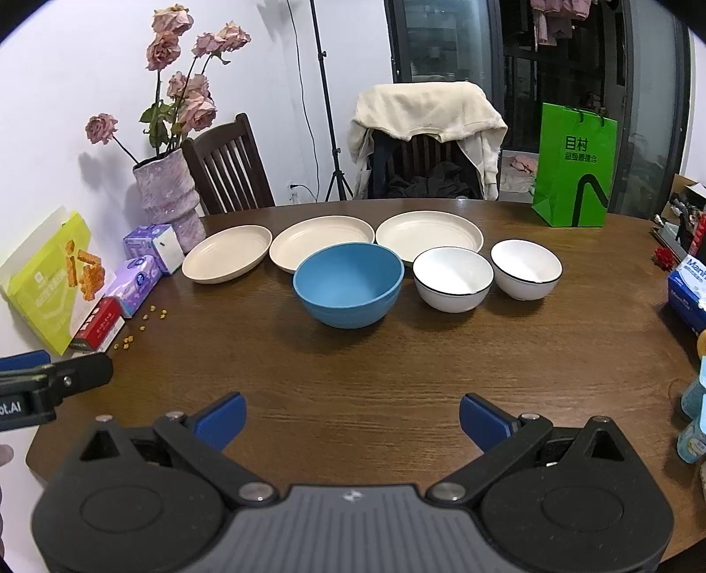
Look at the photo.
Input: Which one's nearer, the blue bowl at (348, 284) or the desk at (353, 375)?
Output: The desk.
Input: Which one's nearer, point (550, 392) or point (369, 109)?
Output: Point (550, 392).
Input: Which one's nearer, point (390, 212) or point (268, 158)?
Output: Point (390, 212).
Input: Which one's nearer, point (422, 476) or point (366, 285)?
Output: Point (422, 476).
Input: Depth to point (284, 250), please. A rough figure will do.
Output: Approx. 0.62 m.
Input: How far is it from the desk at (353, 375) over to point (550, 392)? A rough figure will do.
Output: Approx. 0.25 m.
